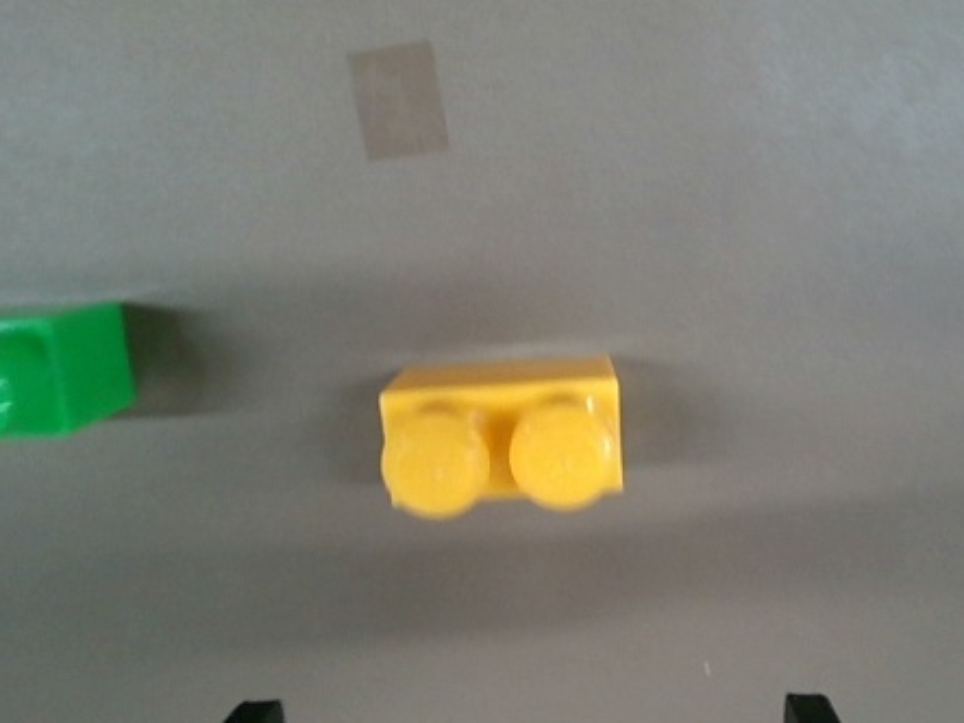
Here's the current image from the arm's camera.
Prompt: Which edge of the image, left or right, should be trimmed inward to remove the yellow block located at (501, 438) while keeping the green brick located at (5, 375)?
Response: right

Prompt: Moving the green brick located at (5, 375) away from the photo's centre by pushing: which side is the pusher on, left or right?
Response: right

